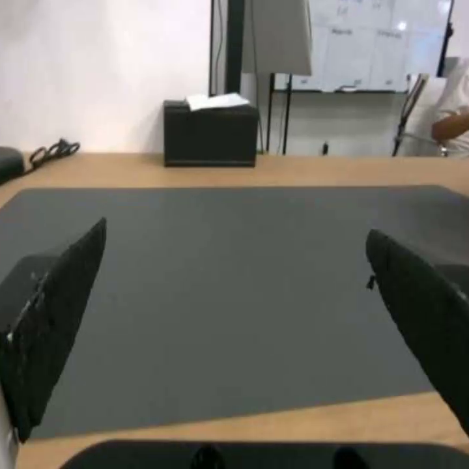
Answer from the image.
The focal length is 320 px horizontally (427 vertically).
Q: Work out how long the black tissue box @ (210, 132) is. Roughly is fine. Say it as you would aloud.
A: Eight inches.
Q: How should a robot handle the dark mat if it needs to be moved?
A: Grip it by an edge and slide or lift it slowly so it doesn't fold or knock into other things.
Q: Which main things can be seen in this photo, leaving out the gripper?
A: A table, a dark grey mat, a black box with white paper on top, a black cable, a whiteboard and part of a person
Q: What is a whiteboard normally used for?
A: It is used for writing or drawing notes with erasable markers.
